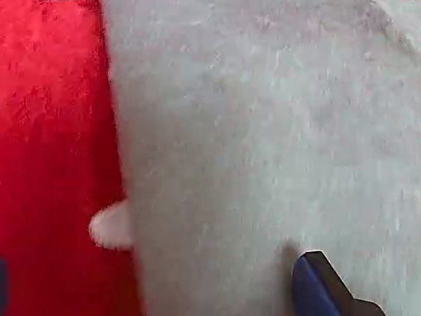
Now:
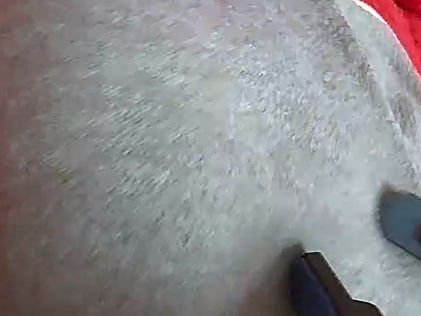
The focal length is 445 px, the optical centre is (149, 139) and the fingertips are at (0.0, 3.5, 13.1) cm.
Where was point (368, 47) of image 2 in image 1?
[408, 23]
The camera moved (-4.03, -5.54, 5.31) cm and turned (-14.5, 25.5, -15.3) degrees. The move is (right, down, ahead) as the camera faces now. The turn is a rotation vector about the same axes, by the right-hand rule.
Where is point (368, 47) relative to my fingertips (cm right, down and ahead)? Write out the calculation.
Same point in image 1: (408, 23)
Lens distortion: too large to triangulate
Depth ≈ 18.4 cm
Right of the camera ≈ 10.1 cm
Down from the camera ≈ -4.3 cm
Offset = (right, down, depth) - fingertips = (10.1, -4.3, 18.4) - (0.0, 3.5, 13.1) = (10.1, -7.8, 5.3) cm
Between the fingers? no
